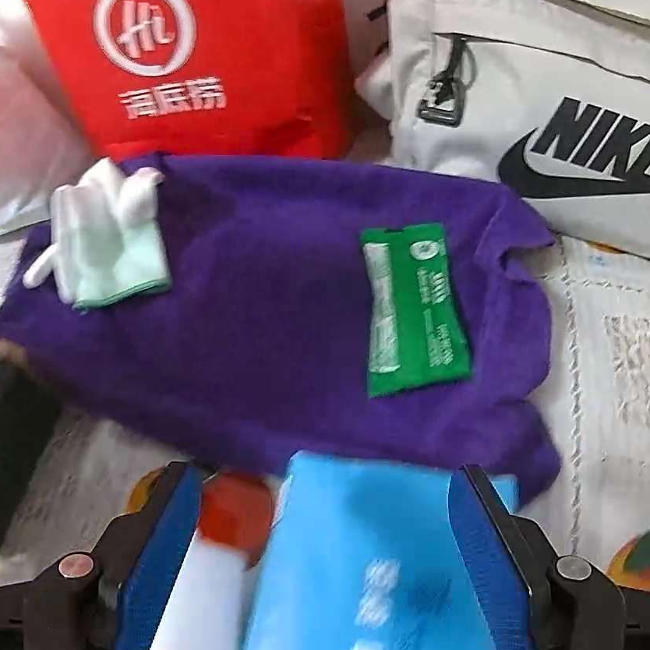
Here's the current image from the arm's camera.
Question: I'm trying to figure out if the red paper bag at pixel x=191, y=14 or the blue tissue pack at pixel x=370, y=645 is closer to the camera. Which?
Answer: the blue tissue pack

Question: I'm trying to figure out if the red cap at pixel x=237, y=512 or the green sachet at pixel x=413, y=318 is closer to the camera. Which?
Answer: the red cap

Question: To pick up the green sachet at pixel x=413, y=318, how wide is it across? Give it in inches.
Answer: 2.0 inches

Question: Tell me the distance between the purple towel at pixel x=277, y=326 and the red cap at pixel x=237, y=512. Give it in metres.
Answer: 0.114 metres

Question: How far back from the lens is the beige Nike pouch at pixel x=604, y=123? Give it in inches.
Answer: 9.2 inches

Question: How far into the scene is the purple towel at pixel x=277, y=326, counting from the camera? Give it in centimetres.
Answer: 29.0 centimetres

